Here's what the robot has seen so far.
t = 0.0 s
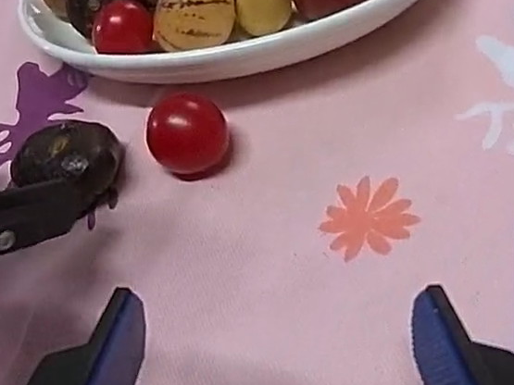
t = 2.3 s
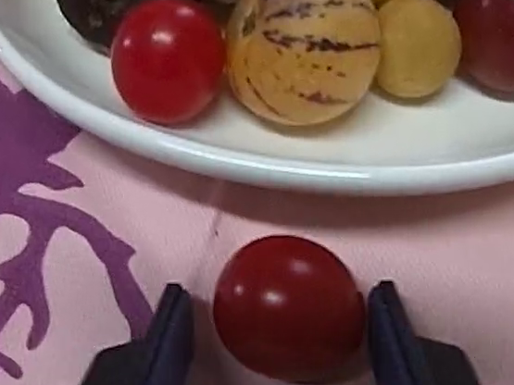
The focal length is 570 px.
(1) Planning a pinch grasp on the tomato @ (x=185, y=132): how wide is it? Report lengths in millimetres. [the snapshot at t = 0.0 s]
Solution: It measures about 33 mm.
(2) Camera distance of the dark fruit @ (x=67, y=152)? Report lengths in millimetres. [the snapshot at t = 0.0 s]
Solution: Roughly 213 mm from the viewpoint.
